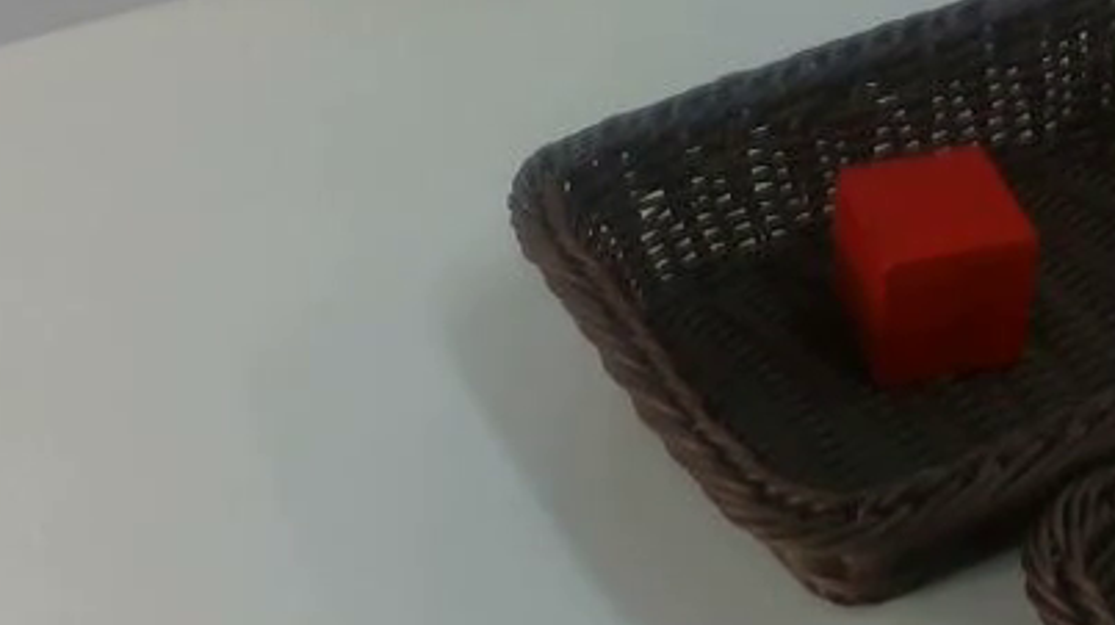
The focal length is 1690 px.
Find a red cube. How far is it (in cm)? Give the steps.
Location: (933, 239)
Endpoints: (920, 155), (956, 370)
Size in pixels = sqrt((956 - 920)^2 + (370 - 155)^2) = 218 px
Physical size: about 6.8 cm
Distance from the camera = focal length * physical size / size in pixels = 1690 * 6.8 / 218 = 52.7 cm
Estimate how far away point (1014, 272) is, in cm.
51.4
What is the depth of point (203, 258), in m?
0.61
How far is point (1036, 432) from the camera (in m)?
0.45
